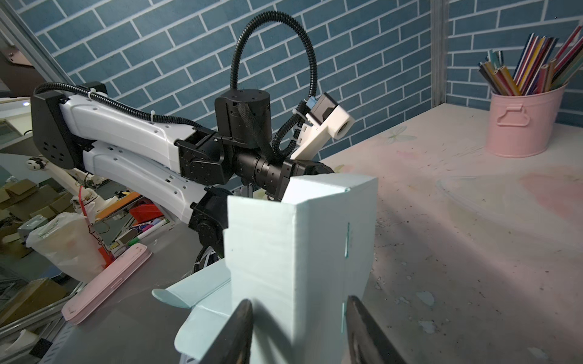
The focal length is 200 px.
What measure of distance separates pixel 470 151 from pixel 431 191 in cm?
15.8

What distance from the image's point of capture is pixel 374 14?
1.969 feet

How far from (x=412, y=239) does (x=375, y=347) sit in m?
0.343

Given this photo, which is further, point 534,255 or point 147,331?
point 147,331

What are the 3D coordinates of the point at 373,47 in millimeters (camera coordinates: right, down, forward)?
(238, -418, 640)

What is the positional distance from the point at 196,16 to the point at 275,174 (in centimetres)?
51.0

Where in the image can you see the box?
(300,252)

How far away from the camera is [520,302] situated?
24.5 cm

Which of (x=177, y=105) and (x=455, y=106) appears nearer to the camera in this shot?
(x=177, y=105)

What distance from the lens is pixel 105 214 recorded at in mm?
755

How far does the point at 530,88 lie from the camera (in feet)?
1.259

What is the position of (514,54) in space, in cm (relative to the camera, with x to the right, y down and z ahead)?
(53.2, -31.4, 50.3)

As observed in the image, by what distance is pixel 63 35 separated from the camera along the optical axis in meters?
0.492

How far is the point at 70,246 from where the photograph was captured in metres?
0.535

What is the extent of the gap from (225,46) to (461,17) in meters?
0.669

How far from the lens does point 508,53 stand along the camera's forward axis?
0.515 metres

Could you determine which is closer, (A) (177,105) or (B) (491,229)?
(B) (491,229)

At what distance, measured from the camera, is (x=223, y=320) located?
0.182 m
